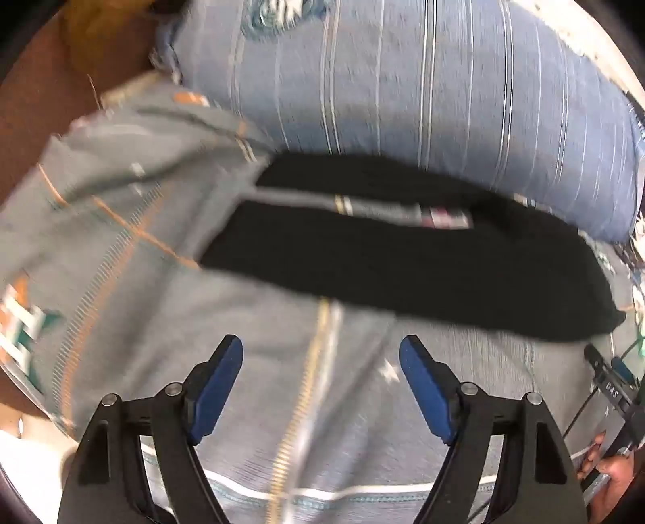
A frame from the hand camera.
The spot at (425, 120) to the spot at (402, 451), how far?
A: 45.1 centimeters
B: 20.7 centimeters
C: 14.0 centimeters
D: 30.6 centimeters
A
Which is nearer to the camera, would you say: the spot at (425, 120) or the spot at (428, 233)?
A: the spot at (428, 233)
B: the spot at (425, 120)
A
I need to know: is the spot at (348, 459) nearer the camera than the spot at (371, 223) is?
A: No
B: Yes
B
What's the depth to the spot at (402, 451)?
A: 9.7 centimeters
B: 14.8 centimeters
B
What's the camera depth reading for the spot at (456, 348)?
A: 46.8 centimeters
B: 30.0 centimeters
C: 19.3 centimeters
C
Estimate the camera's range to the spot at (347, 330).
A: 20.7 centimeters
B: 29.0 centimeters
A
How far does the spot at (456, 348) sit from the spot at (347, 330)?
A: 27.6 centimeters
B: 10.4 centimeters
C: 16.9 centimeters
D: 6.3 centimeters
B
